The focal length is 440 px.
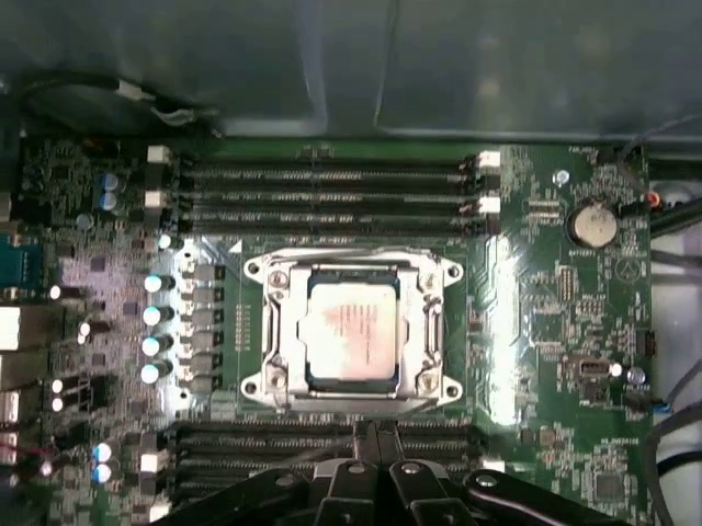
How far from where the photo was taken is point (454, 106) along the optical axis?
17.6cm

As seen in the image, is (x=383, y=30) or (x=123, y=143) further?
(x=123, y=143)

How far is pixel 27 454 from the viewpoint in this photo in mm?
193

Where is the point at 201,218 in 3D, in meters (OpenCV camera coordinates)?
(-0.071, -0.024, 0.207)

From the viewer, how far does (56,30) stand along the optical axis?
0.130 metres

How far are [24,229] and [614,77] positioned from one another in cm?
25.8

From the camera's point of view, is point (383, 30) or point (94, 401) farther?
point (94, 401)

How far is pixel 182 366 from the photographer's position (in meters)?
0.204

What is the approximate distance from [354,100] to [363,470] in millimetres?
134

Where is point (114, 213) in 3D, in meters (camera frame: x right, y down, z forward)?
(-0.113, -0.027, 0.208)

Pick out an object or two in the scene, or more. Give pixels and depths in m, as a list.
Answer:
- motherboard (548, 297): 0.208 m

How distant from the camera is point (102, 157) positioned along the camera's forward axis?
210 millimetres

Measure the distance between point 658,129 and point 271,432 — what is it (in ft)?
0.702

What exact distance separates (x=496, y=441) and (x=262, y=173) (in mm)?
168

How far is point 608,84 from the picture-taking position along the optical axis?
15.5 centimetres

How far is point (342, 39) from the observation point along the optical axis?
132 millimetres

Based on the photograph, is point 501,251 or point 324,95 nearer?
point 324,95

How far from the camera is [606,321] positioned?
207 millimetres
